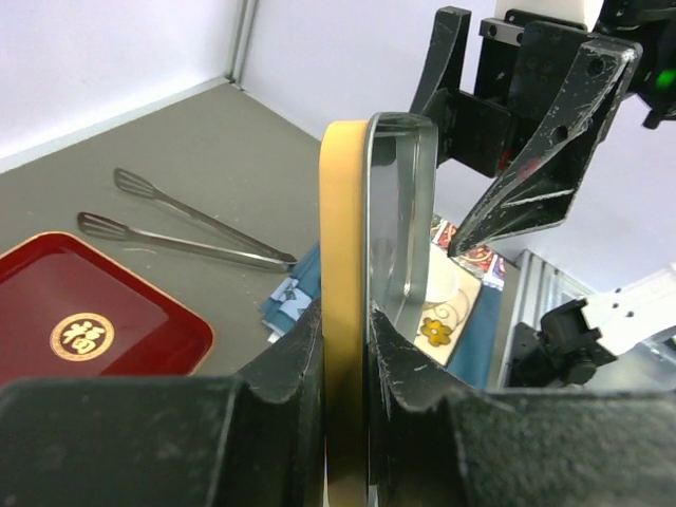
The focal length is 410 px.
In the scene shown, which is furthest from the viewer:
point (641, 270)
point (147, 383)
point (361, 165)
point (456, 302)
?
point (641, 270)

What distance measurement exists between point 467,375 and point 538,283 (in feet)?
1.056

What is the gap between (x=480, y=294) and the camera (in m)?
0.686

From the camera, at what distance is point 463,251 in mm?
232

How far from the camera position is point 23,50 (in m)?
0.490

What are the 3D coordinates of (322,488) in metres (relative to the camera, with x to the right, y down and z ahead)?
(-0.005, 0.061, 0.107)

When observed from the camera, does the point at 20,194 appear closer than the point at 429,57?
No

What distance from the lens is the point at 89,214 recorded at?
51.4cm

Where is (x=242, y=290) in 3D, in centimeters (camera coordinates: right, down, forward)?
(-13.2, 4.8, 54.0)

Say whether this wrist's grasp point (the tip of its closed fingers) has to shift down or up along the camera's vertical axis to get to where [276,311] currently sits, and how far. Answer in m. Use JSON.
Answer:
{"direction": "down", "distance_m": 0.054}

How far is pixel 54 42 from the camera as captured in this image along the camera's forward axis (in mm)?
517

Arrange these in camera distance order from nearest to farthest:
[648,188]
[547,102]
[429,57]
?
1. [547,102]
2. [429,57]
3. [648,188]

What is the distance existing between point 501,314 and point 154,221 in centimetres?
55.5

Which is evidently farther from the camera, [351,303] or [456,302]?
[456,302]

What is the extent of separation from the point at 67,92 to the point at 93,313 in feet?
1.107

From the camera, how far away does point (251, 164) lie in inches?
27.92

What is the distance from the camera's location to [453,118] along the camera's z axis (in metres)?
0.283

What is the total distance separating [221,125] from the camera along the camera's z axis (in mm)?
750

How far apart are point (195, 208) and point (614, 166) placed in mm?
692

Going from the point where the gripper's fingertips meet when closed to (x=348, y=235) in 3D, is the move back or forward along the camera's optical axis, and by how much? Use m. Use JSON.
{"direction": "back", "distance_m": 0.053}

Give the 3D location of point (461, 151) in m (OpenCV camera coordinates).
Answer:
(0.084, -0.073, 0.293)

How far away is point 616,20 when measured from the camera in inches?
9.64

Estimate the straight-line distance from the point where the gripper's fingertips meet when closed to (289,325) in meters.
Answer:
0.384

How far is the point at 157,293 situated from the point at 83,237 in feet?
0.419

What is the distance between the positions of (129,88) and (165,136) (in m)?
0.097

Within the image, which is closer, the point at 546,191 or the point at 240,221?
the point at 546,191

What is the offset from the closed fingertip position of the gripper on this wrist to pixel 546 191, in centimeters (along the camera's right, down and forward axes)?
(11.5, -5.5, 8.5)
